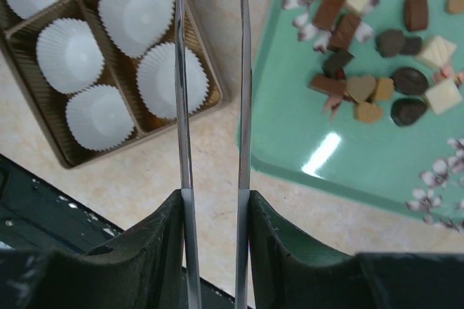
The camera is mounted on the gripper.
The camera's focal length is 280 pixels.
Input: Swinging the camera to the left, is the brown chocolate located at (414, 19) lost from view earlier or later than the middle of the current shot?
A: earlier B: later
Output: A
Input: If the paper cup located at (71, 59) were in the middle of the frame, which direction, right or left, would the camera turn to put the brown chocolate located at (414, 19) there instead?
A: right B: left
Output: A
